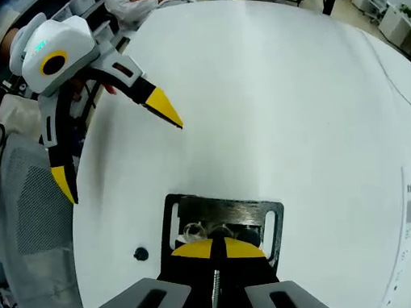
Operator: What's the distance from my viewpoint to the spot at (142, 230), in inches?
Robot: 7.6in
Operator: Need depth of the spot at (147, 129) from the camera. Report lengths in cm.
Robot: 23.5cm
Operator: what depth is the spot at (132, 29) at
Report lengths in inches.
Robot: 26.1in
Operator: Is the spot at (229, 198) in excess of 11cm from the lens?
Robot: Yes
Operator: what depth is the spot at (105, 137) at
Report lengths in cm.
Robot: 24.6cm
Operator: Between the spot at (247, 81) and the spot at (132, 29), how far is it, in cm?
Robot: 82.6cm
